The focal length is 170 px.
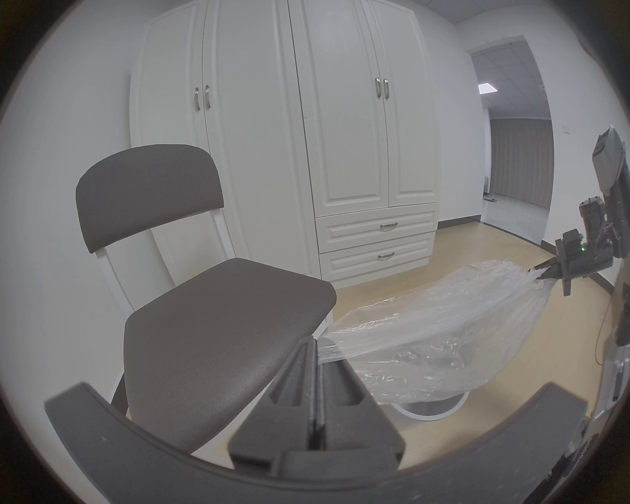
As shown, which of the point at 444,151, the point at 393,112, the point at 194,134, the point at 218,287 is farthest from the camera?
the point at 444,151

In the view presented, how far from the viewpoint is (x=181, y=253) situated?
0.698 metres

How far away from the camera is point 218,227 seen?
470 mm

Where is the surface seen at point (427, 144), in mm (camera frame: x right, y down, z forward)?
(621, -592, 724)

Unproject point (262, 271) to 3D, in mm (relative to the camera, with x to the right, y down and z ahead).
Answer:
(-125, 45, 401)

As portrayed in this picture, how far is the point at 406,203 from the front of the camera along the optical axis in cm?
84.1

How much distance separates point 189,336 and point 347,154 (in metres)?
0.817

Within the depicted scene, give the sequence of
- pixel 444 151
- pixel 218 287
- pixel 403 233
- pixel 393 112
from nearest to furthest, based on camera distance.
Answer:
pixel 218 287 < pixel 393 112 < pixel 403 233 < pixel 444 151

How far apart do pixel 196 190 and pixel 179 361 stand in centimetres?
40.5

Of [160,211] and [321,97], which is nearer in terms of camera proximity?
[160,211]

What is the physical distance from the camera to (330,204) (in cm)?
76.4

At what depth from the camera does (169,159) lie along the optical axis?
31.4cm

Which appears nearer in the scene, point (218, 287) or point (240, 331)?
point (240, 331)

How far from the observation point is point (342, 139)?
2.146ft

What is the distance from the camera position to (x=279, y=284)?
1.115 feet

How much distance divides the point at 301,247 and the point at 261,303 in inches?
21.43

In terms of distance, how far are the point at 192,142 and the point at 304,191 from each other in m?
0.529

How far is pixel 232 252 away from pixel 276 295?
0.286 m

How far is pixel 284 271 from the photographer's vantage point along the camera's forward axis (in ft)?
1.281

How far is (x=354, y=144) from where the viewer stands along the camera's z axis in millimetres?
673

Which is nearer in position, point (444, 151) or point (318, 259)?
point (318, 259)

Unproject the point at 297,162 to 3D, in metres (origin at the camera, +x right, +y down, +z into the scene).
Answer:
(-0.069, -0.376, 0.662)

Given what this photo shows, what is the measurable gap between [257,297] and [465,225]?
8.092 ft
